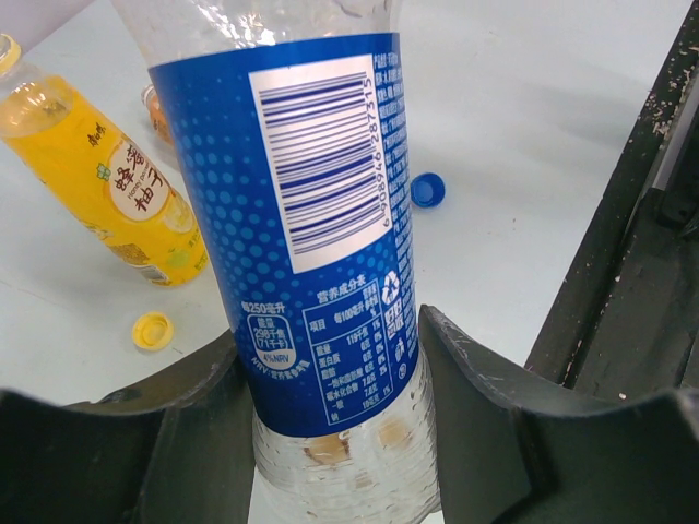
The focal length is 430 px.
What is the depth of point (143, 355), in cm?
34.3
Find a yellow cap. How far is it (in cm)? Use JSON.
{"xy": [154, 330], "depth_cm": 35.0}
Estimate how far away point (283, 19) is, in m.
0.07
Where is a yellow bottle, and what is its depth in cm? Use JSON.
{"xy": [79, 153], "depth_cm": 24.4}
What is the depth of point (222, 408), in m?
0.09
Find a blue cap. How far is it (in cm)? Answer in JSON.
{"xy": [428, 190], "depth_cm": 37.7}
